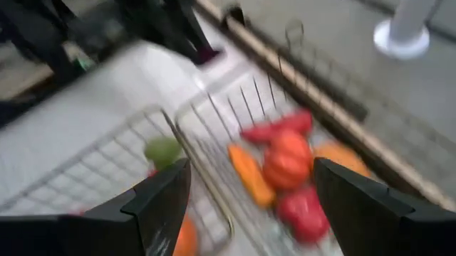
(1) Operator check: the red pepper located at x=300, y=210 left or right of TCP?
Solution: right
(2) how far away is the carrot from the camera in this shot
In inches, please.
Solution: 14.5 inches
(3) How far to go forward till I'm level with the red pepper located at x=300, y=210 in inches?
Solution: 5.7 inches
